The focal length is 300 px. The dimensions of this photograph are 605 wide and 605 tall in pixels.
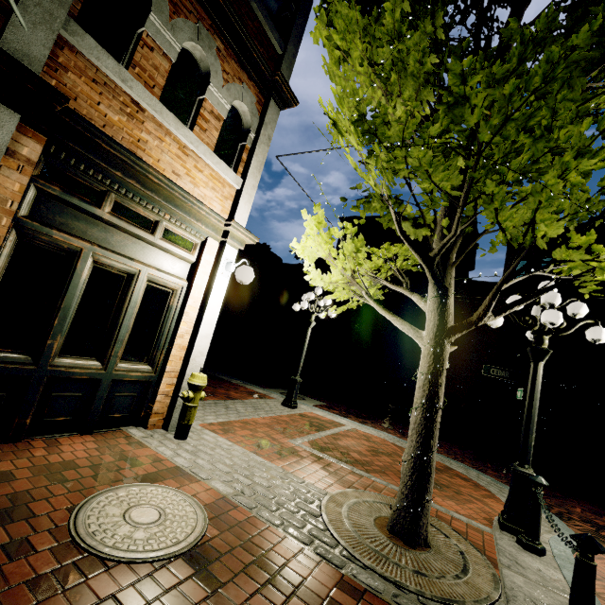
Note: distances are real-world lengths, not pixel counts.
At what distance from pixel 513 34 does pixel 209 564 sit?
16.9 feet

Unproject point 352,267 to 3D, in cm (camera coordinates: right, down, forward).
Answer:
(70, -50, 427)

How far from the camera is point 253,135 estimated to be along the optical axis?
5.36m

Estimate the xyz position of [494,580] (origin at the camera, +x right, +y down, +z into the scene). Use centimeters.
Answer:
(187, 271, 294)

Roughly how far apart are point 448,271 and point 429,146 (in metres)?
1.67

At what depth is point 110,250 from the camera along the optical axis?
12.5 ft

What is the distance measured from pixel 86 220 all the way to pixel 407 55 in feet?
13.3

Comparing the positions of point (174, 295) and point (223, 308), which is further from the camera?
point (223, 308)

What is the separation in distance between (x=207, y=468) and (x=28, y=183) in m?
3.67

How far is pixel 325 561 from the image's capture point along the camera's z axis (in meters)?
2.61

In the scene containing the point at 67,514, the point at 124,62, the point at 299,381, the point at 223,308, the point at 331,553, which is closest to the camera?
the point at 67,514

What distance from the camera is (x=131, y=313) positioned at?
412cm

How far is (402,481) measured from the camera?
134 inches

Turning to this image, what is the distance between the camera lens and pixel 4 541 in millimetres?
2014

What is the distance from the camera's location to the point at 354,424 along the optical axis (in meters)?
8.75

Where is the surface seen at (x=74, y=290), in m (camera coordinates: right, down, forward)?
(-2.65, -0.14, 3.51)

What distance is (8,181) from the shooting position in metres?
2.82

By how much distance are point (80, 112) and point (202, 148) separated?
5.06ft

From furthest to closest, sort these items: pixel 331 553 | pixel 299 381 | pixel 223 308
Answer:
pixel 223 308
pixel 299 381
pixel 331 553

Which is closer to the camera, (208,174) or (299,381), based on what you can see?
(208,174)

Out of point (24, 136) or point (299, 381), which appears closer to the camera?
point (24, 136)

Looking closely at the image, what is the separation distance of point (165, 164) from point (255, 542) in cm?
447

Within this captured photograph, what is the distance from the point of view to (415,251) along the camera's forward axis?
11.2ft
